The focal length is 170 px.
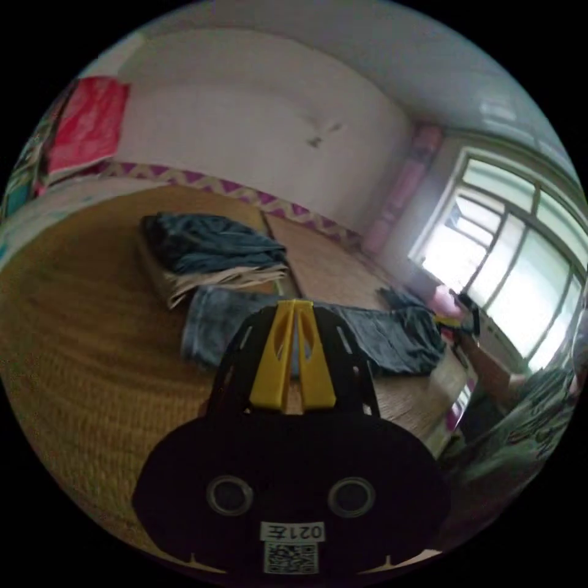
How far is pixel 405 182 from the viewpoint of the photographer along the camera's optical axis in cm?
180.9

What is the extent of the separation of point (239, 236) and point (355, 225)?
2382 mm

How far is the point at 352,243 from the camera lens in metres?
2.598

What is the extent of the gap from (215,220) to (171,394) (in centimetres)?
59.6

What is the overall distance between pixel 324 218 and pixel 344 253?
825 mm

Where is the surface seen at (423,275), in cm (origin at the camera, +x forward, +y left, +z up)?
(185.4, -159.1, 29.5)

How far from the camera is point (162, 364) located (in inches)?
8.83

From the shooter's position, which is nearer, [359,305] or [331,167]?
[359,305]

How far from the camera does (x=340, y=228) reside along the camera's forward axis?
2.400 m

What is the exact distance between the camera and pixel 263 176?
1680 mm

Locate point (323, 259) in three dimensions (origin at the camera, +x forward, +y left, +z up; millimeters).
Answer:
(1170, -171, 270)

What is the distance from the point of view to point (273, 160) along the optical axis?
5.220 ft

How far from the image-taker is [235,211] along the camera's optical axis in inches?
49.06

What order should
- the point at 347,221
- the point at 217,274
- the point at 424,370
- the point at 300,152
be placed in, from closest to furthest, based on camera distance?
the point at 217,274, the point at 424,370, the point at 300,152, the point at 347,221

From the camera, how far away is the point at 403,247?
205.6 centimetres

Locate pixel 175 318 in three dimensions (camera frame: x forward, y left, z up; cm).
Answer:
(30.4, 25.4, -4.2)

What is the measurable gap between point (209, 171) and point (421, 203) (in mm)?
2680

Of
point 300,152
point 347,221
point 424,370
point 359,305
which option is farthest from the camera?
point 347,221

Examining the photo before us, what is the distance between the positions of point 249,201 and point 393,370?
211.7 cm

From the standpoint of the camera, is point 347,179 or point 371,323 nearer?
point 371,323

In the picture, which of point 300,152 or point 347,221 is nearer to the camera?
point 300,152

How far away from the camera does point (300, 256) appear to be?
0.982m

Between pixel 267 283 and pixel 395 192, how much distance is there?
249.2 cm
